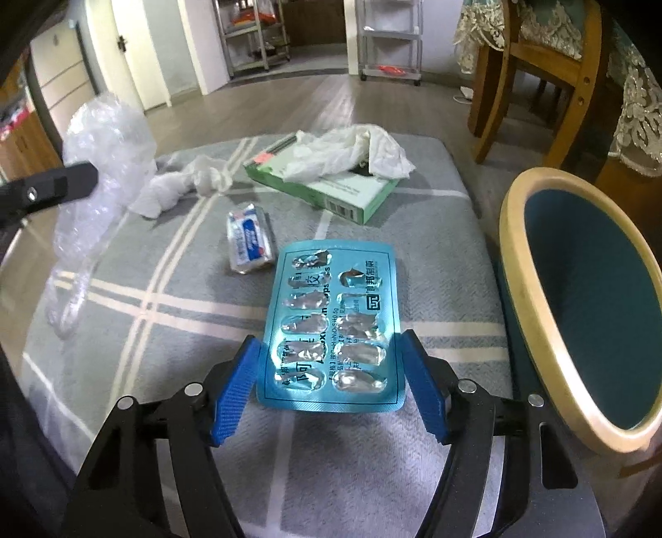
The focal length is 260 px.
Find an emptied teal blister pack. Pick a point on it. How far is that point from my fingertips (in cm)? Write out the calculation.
Where the fingertips would meet: pixel (334, 343), depth ~ 12.9 cm
Emptied teal blister pack: pixel (331, 323), depth ~ 12.3 cm
Ahead = object depth - fingertip depth = 12.3 - 12.9 = -0.6 cm
Right of the fingertips ~ -0.1 cm
Down from the fingertips ~ -1.2 cm
Distance = sqrt(ahead**2 + right**2 + down**2) = sqrt((-0.6)**2 + (-0.1)**2 + (-1.2)**2) = 1.3 cm
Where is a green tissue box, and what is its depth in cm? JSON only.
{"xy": [331, 195], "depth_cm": 18.4}
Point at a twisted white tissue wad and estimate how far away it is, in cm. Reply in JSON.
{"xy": [174, 190], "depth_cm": 21.1}
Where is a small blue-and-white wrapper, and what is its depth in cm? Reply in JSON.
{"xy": [250, 242], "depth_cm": 16.8}
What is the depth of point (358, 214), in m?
0.18
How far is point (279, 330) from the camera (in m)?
0.12
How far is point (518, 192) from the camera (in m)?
0.15
